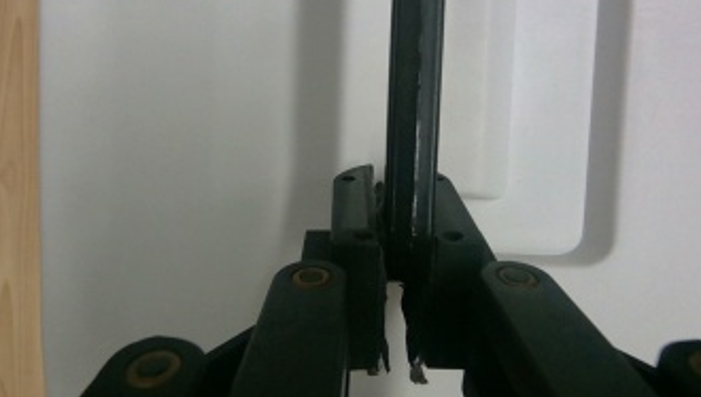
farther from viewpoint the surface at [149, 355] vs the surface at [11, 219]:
The surface at [11, 219].
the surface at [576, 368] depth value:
56 mm.
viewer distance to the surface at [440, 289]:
80 mm.
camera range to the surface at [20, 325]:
317 mm.
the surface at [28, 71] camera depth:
290 mm.
